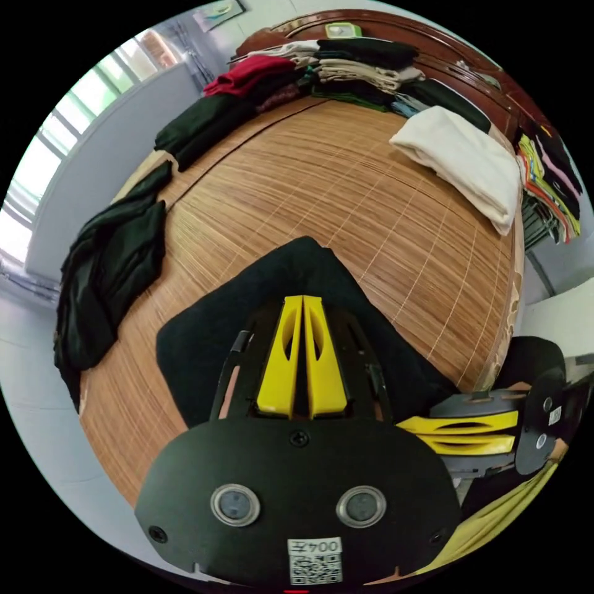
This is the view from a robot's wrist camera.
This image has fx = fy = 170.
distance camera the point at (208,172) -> 37.7 cm.
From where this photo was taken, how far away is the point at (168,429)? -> 23.8 cm.
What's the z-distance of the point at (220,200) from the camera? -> 33.6 cm.
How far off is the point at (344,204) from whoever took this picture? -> 27.7 cm.
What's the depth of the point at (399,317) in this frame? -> 22.1 cm.
